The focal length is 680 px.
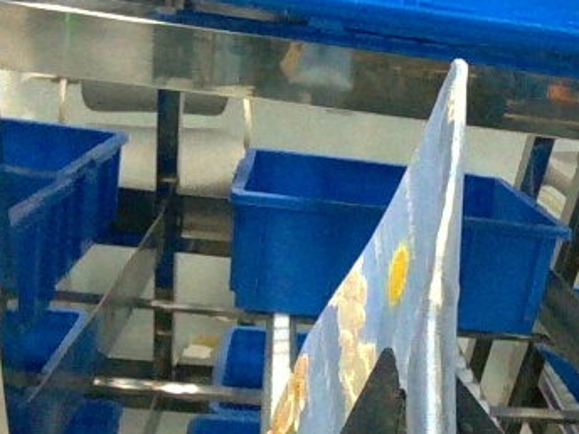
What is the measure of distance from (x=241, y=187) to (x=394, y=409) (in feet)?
2.741

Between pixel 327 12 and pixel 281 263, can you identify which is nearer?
pixel 327 12

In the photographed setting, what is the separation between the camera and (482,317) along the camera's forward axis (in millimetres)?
951

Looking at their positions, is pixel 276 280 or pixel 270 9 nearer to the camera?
pixel 270 9

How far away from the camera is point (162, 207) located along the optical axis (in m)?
1.175

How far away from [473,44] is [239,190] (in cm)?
54.4

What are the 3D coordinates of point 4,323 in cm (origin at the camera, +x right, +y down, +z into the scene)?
(-19.1, 7.2, 47.3)

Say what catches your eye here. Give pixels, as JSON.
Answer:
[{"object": "flower gift bag", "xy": [428, 231]}]

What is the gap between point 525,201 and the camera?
1.050m

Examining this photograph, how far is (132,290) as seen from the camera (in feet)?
3.216

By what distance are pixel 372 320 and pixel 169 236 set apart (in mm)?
1096

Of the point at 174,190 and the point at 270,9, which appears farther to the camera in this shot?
the point at 174,190

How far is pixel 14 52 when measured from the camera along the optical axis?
1.232 feet

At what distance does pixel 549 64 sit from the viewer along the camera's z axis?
15.20 inches

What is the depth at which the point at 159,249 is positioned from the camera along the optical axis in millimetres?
1165

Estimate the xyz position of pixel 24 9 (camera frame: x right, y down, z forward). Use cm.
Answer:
(-13.8, -10.9, 36.7)

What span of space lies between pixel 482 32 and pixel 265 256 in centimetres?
59.4

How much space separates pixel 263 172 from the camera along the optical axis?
1156 mm
